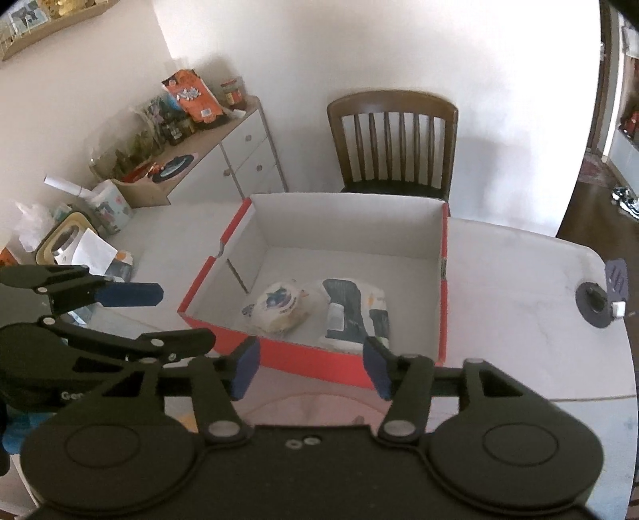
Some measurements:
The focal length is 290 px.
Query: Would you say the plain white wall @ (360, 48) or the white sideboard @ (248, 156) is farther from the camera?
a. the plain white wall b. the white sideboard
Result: b.
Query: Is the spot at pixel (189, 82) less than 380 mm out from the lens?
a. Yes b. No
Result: b.
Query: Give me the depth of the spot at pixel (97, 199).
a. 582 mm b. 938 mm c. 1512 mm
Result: a.
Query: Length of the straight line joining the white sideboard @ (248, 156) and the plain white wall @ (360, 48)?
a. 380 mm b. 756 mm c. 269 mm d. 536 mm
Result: d.
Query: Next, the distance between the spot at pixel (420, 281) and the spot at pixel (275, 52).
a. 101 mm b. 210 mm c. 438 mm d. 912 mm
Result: d.
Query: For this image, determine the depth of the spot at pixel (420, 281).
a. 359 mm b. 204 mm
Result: a.
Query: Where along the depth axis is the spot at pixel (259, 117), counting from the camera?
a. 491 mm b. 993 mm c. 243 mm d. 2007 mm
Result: b.
